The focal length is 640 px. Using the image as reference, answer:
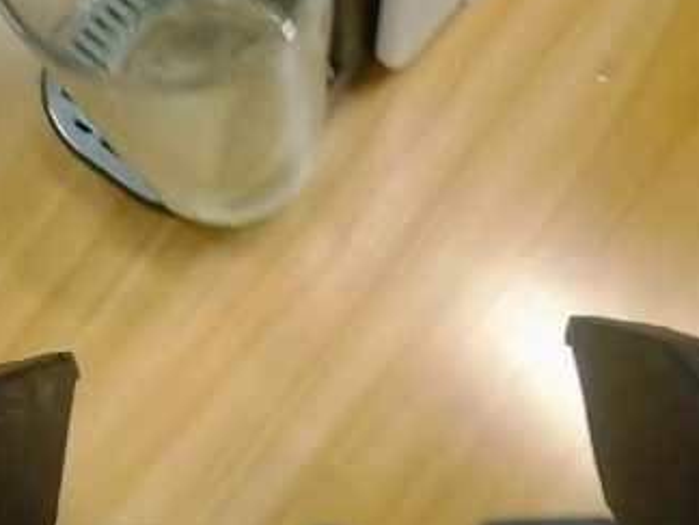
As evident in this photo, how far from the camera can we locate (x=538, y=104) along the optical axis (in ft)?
0.856

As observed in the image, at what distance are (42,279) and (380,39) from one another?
0.145m

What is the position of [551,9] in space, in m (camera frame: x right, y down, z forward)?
(0.076, -0.093, 0.272)

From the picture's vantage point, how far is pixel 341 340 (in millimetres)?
231

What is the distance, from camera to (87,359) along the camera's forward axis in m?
0.224

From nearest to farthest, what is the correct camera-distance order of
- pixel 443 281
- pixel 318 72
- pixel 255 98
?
pixel 255 98, pixel 318 72, pixel 443 281

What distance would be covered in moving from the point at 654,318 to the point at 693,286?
0.019 meters

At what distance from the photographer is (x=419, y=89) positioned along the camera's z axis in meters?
0.261

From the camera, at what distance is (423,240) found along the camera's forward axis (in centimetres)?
24.4

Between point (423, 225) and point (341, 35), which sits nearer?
point (341, 35)

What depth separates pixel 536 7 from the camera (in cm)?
27.2

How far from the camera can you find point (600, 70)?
0.874 ft

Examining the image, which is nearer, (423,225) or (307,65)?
(307,65)

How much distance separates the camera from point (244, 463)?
217 millimetres

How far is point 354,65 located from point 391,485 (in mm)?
148

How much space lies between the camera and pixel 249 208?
0.216m

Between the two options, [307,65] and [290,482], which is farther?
[290,482]

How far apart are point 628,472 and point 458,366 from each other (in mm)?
132

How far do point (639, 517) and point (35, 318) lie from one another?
0.682ft

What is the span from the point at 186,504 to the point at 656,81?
0.768ft

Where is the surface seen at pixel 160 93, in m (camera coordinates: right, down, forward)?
(-0.040, -0.035, 0.143)

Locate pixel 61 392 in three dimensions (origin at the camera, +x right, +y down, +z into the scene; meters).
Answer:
(-0.051, 0.022, 0.109)

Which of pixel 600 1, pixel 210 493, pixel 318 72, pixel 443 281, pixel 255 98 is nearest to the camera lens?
pixel 255 98
